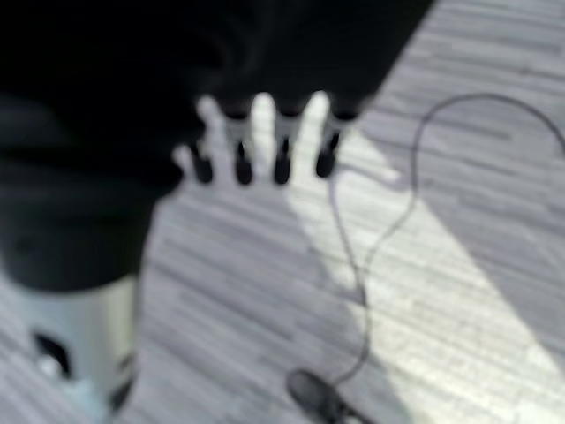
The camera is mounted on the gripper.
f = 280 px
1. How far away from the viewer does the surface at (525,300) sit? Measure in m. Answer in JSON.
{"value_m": 0.512}
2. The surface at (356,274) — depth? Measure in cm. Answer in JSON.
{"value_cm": 58.1}
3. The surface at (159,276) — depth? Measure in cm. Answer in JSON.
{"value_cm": 65.4}
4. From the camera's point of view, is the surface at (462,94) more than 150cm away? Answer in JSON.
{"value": false}
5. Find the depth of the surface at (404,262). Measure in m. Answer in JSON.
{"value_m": 0.576}
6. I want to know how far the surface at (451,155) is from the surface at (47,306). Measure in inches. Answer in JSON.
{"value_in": 31.5}
